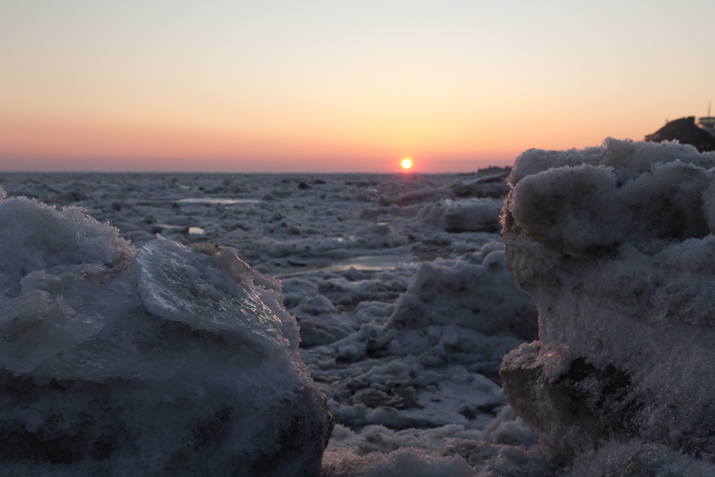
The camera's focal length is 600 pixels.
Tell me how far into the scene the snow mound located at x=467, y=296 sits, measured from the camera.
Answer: In this image, the depth of the snow mound located at x=467, y=296 is roughly 12.0 ft.
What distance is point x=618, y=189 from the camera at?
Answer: From the lens, point x=618, y=189 is about 6.4 ft away.
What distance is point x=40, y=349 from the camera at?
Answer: From where the picture was taken, point x=40, y=349 is about 5.0 ft away.
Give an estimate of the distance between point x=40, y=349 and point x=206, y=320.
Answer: A straight line from point x=40, y=349 to point x=206, y=320 would be 1.4 ft long.
